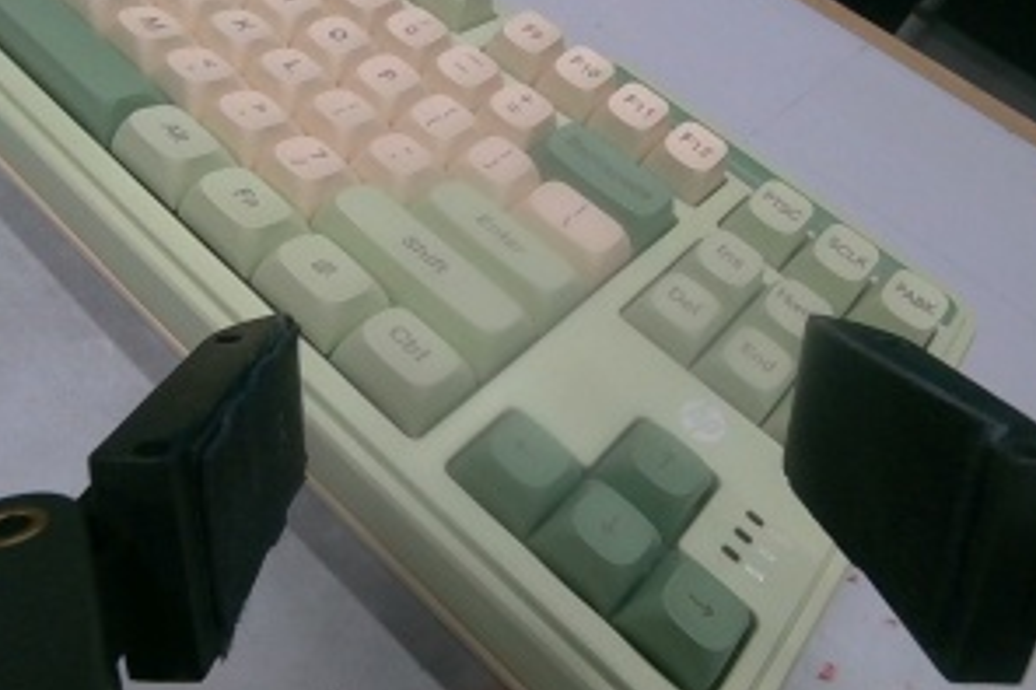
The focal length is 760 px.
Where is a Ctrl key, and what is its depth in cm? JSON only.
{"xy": [397, 359], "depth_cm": 13.9}
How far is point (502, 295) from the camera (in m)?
0.154
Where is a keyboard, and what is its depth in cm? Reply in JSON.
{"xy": [330, 141], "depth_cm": 17.4}
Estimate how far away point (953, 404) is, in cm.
7.4
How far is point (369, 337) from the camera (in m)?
0.141
